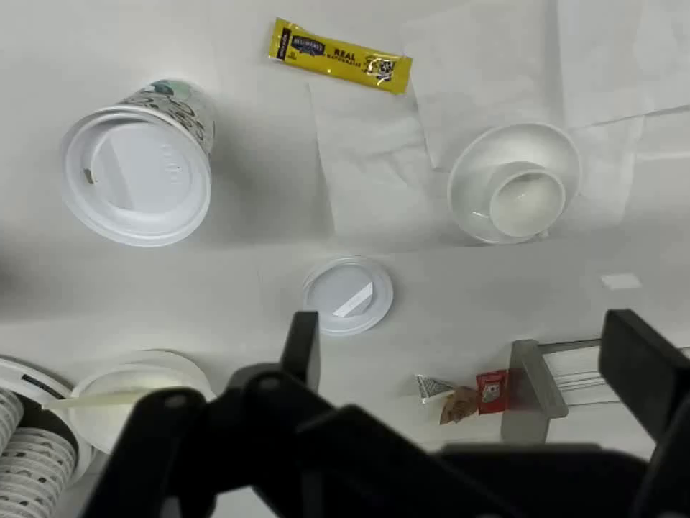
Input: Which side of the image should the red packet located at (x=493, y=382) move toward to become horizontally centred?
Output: left
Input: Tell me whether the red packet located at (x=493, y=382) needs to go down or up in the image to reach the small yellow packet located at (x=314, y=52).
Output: up
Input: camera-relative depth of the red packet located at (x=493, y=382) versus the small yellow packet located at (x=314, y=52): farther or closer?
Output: farther
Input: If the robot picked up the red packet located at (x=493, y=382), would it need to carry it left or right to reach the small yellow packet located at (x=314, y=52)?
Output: left
